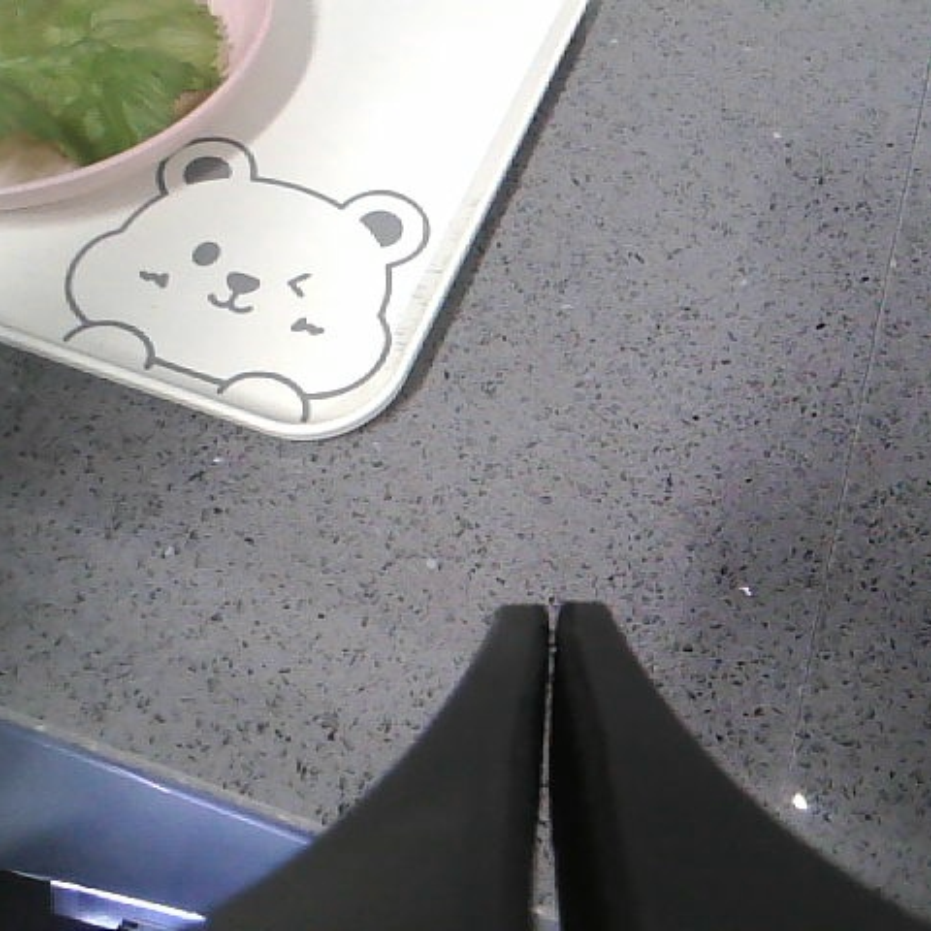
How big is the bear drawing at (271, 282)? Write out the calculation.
True size: about 10.4 cm
Edge pixels: (115, 229), (387, 322)
Size in the image = sqrt((387 - 115)^2 + (322 - 229)^2) = 287 px
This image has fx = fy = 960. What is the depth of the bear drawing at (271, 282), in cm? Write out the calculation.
Distance = focal length * true size / size in the image = 960 * 10.4 / 287 = 34.8 cm
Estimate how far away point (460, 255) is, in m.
0.335
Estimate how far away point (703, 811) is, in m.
0.073
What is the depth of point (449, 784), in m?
0.076
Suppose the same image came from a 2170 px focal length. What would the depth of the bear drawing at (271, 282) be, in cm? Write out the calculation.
Distance = focal length * true size / size in the image = 2170 * 10.4 / 287 = 78.6 cm
